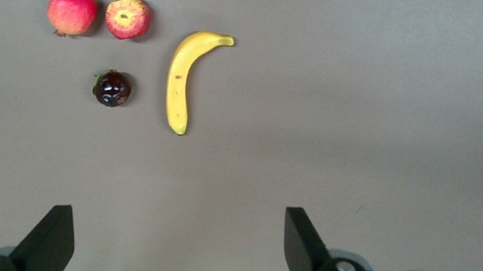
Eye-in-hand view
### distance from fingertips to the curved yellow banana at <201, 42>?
Approximately 0.448m.

